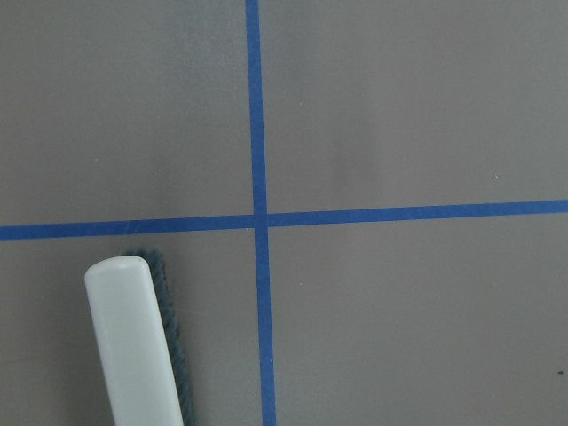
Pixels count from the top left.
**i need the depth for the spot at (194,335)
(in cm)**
29.4

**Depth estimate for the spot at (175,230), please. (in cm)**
29.4

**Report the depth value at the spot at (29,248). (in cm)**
28.5

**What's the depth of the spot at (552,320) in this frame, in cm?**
31.8

